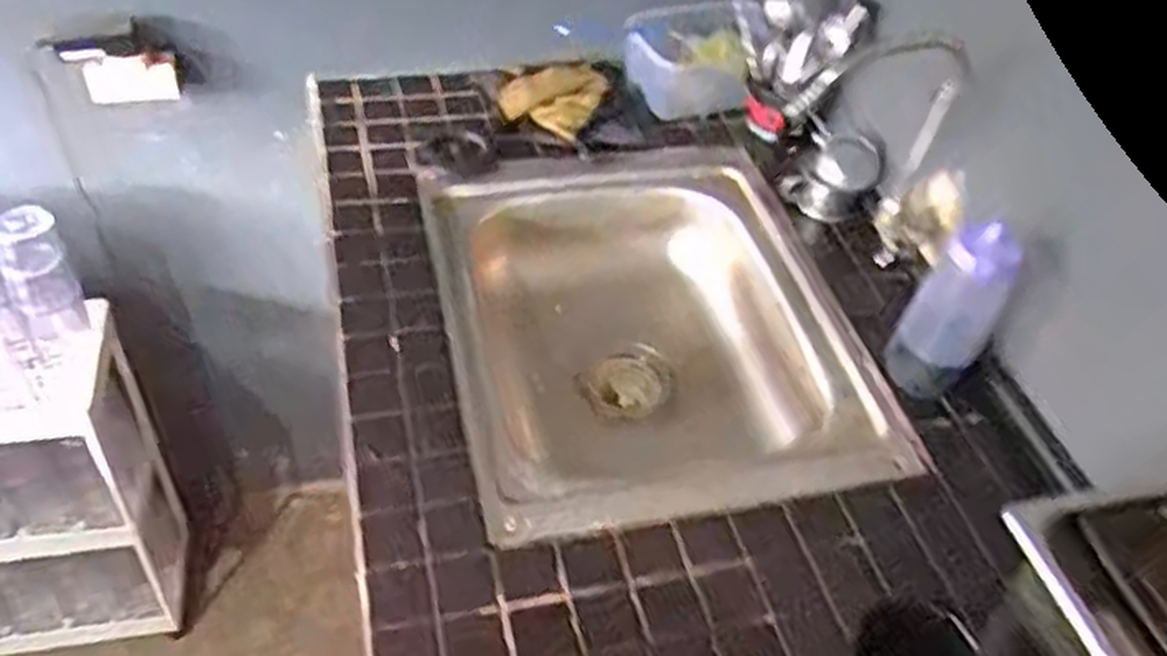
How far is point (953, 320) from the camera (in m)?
0.82
